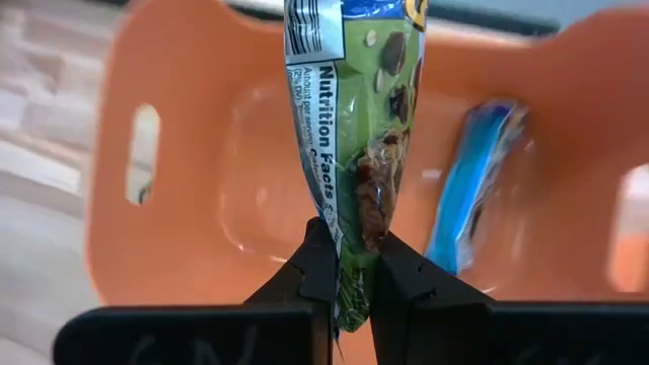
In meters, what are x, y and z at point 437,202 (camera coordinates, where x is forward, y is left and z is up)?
(0.248, -0.086, -0.016)

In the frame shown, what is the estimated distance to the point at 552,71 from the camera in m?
0.180

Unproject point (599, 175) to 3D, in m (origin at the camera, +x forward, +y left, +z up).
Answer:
(0.177, -0.149, 0.002)

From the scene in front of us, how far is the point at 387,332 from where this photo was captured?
7.3 centimetres

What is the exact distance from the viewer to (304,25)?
70 mm

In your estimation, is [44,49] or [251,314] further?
[44,49]

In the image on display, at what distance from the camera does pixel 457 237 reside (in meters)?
0.222

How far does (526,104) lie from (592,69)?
6.1cm

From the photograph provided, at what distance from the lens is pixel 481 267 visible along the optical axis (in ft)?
0.802

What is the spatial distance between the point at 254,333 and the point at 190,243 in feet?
0.745

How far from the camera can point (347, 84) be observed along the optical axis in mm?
72

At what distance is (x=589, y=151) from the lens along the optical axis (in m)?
0.185

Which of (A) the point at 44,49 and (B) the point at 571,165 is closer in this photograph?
(B) the point at 571,165

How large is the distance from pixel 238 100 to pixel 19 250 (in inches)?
11.15

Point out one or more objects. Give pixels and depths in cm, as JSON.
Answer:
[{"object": "held bar", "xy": [357, 132], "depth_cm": 7.4}, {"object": "blue bar", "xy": [469, 190], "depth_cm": 22.0}]

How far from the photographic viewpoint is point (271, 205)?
0.275 meters

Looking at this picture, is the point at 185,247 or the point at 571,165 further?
the point at 185,247

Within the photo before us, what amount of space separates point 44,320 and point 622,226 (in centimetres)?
51.5
